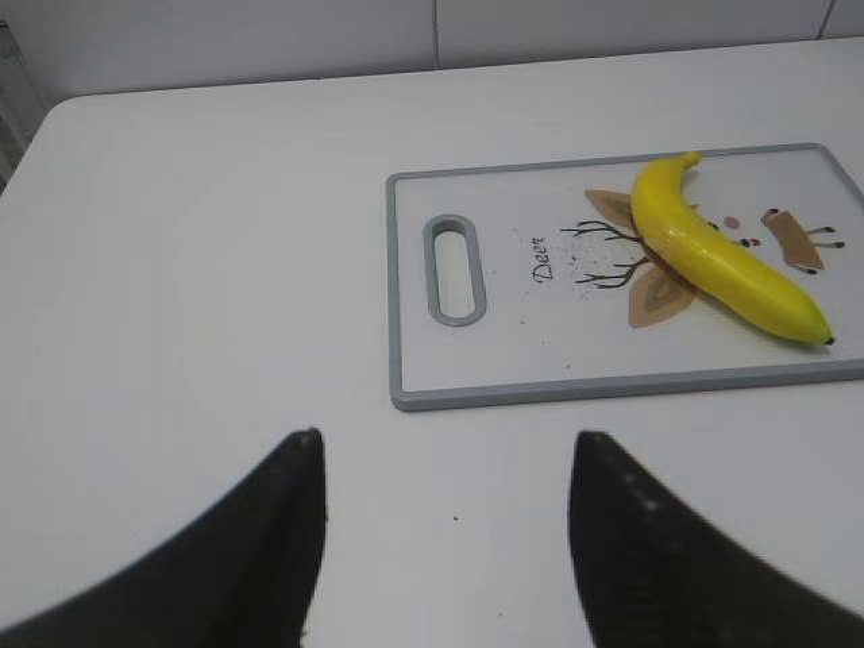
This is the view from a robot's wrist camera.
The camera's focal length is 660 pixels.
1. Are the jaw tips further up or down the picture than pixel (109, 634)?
Up.
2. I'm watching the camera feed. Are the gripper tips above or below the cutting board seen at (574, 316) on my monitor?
Below.
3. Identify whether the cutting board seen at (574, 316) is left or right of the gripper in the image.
Right.
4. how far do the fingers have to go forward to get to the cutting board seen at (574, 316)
315mm.
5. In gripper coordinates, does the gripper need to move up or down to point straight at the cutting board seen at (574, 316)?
Down.
